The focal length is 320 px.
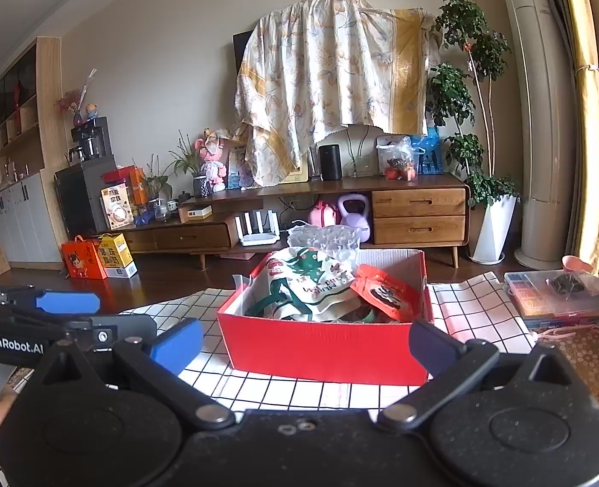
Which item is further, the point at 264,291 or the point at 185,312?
the point at 185,312

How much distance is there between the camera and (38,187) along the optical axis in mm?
2148

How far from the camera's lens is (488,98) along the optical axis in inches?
53.78

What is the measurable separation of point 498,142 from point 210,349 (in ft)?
5.740

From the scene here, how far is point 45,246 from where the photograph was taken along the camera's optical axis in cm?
239.7

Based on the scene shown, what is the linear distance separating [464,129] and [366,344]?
162.4cm

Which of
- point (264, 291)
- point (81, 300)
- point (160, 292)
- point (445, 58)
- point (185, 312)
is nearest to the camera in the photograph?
point (81, 300)

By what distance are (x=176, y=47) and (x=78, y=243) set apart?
1.634 m

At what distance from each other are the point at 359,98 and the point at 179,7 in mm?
1483

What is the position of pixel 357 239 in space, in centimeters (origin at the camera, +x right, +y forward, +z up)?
(10.1, 55.1, 0.8)

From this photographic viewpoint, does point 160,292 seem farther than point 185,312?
Yes

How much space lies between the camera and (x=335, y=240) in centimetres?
56.2

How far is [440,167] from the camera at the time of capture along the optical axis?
172.2cm

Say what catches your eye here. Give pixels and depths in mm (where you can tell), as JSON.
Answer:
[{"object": "red box", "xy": [323, 349], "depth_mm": 371}, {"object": "clear plastic case", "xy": [558, 298]}, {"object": "red pouch", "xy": [385, 294]}, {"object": "checked tablecloth", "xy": [477, 311], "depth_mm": 470}, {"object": "wooden sideboard", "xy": [298, 217], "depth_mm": 2045}]

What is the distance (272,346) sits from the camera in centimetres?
39.4

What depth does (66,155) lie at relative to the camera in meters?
2.253

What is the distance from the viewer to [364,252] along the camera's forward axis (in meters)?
0.533

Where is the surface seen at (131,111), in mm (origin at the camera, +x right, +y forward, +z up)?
(-1303, 2053, 1019)
